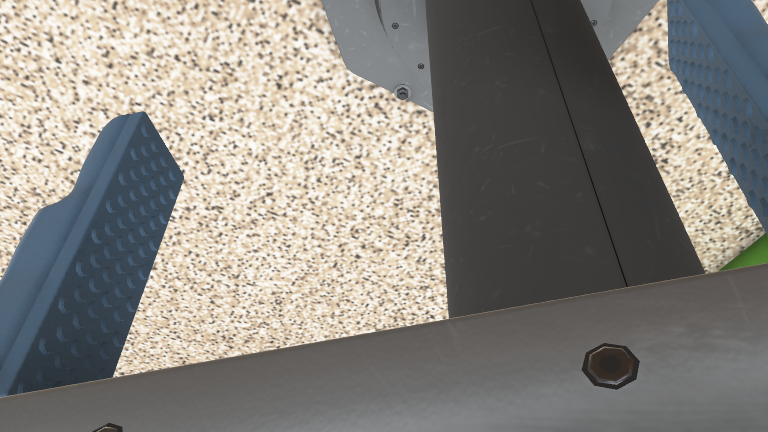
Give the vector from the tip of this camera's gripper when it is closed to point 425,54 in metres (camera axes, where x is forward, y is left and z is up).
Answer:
(0.740, -0.049, 0.177)

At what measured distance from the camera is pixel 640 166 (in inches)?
18.75

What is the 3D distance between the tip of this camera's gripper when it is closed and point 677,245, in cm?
32.3

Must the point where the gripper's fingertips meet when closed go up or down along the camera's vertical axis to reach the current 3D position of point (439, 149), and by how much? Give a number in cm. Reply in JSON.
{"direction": "up", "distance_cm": 2.8}

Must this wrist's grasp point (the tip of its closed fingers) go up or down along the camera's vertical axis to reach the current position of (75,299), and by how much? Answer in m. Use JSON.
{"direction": "down", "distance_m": 0.042}

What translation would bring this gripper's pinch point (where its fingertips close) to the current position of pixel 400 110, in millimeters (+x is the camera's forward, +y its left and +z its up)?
(961, -23, 139)

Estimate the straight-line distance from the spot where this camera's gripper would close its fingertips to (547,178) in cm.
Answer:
31.7

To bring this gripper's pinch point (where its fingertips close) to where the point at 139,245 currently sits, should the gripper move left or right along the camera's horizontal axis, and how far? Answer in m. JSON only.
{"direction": "left", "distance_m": 0.053}

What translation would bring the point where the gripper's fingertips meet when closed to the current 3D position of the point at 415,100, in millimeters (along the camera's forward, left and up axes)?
(895, -44, 144)

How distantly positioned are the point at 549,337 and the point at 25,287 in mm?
91

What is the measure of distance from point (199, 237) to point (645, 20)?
32.88 inches

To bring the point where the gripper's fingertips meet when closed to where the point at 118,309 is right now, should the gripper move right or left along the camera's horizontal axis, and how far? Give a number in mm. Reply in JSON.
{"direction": "left", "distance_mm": 52}

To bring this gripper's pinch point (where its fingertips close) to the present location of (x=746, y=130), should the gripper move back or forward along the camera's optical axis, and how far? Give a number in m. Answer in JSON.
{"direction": "back", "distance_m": 0.046}

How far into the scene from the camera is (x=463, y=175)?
51.4cm

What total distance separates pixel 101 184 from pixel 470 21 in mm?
560

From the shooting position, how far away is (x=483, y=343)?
6.7cm

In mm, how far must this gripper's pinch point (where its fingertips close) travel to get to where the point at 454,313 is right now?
316

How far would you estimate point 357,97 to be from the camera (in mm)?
1098

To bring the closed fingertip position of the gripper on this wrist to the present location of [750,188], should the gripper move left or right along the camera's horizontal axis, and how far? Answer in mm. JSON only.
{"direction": "right", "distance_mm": 55}

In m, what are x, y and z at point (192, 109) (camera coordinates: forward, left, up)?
(1.116, 0.303, 0.169)
